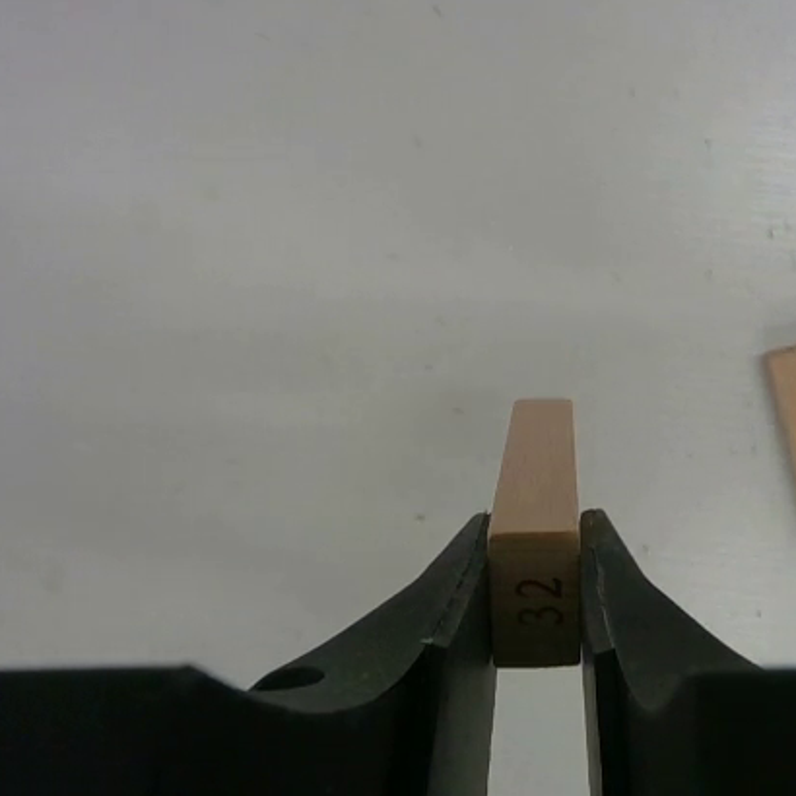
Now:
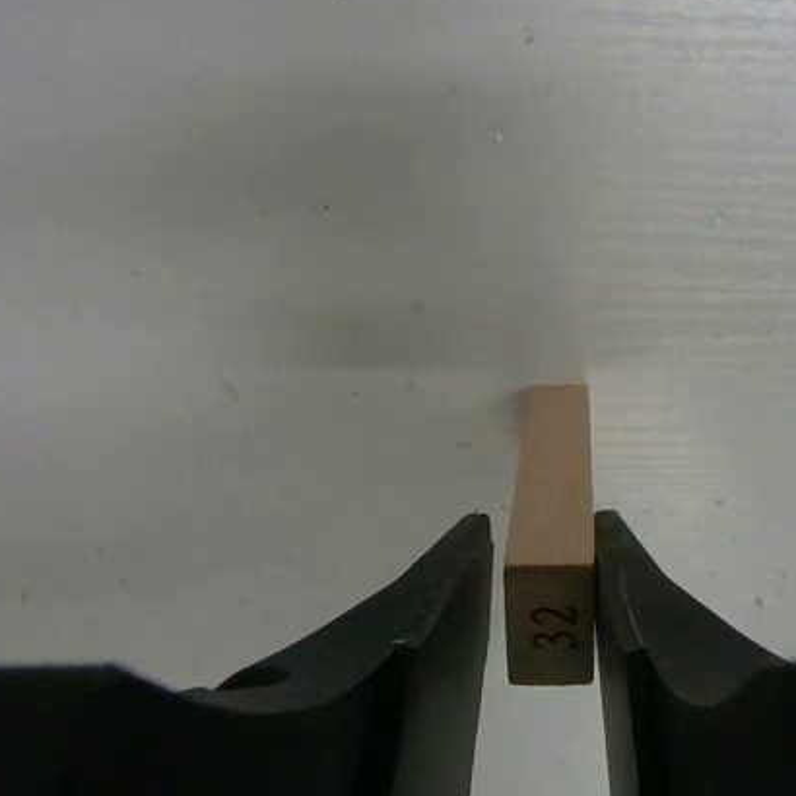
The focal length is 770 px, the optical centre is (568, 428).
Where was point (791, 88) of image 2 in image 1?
[659, 209]
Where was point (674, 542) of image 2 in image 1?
[589, 493]
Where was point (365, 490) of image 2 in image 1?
[398, 434]
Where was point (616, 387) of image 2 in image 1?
[555, 380]
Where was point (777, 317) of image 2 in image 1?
[654, 343]
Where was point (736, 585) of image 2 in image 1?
[631, 530]
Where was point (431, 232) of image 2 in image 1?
[454, 276]
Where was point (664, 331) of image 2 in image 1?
[585, 346]
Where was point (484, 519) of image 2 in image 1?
on the gripper
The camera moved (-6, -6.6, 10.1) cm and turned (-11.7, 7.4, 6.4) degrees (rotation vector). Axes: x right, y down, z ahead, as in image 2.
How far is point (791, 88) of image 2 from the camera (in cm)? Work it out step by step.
In image 1: (659, 209)
Lens distortion: small
Without the rotation = (659, 209) rotated by (11.7, -7.4, -6.4) degrees = (526, 24)
Shift in x = 526 - 791 = -265 px
Pixels from centre = 526 - 568 = -42 px
Depth = (focal length × move right - pixels from centre × move ahead) / shift = (770 × (-6) - (-42) × 10.1) / (-265) = (-4620 - (-424.2)) / (-265) = -4195.8 / (-265) = 15.8 cm
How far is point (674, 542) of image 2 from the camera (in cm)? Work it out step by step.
In image 1: (589, 493)
Lens distortion: small
Without the rotation = (589, 493) rotated by (11.7, -7.4, -6.4) degrees = (487, 338)
Shift in y = 338 - 542 = -204 px
Pixels from centre = 338 - 428 = -90 px
Depth = (focal length × move down - pixels from centre × move ahead) / shift = (770 × (-6.6) - (-90) × 10.1) / (-204) = (-5082 - (-909)) / (-204) = -4173 / (-204) = 20.5 cm
